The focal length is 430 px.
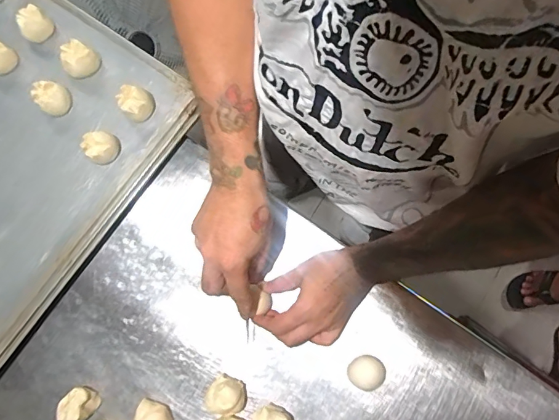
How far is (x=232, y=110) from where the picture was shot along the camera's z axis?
16.64 inches

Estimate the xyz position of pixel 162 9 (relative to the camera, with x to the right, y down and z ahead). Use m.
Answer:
(-0.313, -0.543, 1.199)

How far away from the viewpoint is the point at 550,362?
3.951ft

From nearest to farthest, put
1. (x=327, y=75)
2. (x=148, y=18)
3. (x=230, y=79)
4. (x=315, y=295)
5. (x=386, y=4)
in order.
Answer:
(x=386, y=4) → (x=327, y=75) → (x=230, y=79) → (x=315, y=295) → (x=148, y=18)

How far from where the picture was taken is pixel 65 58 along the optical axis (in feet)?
1.930

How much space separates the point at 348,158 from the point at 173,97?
0.306m

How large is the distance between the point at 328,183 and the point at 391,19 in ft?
0.932

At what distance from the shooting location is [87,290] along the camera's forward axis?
57.9cm

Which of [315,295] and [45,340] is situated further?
[45,340]

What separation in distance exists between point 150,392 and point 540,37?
21.37 inches

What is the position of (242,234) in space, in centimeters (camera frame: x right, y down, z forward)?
(-3.6, 2.5, 45.3)

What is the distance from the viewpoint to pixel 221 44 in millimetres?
407

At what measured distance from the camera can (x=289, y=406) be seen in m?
0.534

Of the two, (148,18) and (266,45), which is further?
(148,18)

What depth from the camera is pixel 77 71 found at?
60.0 cm

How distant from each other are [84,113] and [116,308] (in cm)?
26.1

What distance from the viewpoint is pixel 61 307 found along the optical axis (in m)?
0.575

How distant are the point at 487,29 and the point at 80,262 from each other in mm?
525

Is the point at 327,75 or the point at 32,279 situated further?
the point at 32,279

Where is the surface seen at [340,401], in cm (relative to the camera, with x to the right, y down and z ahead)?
(7.6, 23.4, 53.0)

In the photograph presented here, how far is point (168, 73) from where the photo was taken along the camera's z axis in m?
0.605

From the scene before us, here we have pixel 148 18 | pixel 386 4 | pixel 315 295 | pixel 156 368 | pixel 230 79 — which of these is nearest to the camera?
pixel 386 4

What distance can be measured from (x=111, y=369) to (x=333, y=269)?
12.07 inches
